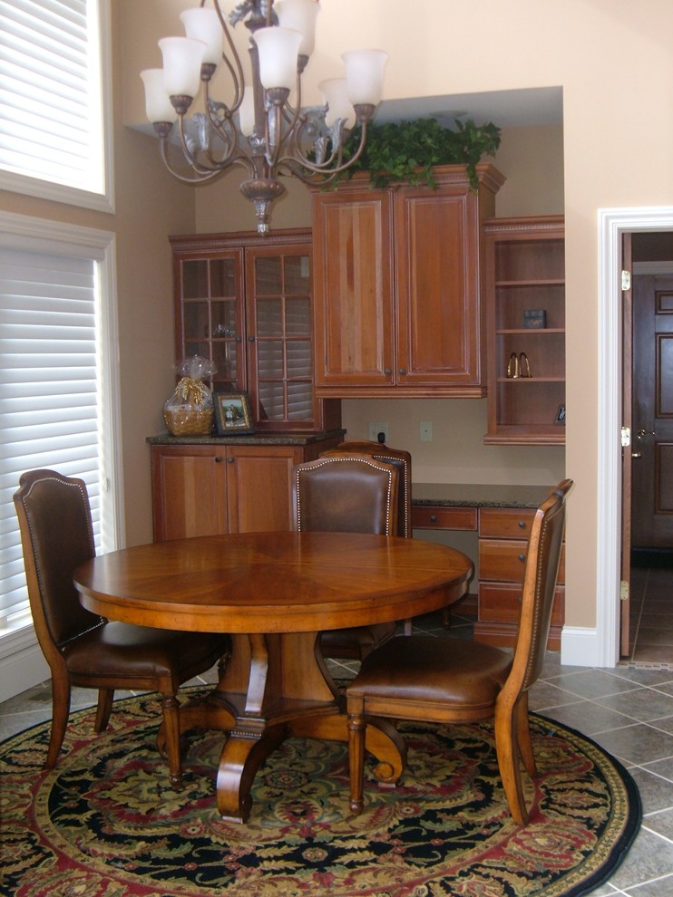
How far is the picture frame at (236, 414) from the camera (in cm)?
526.6
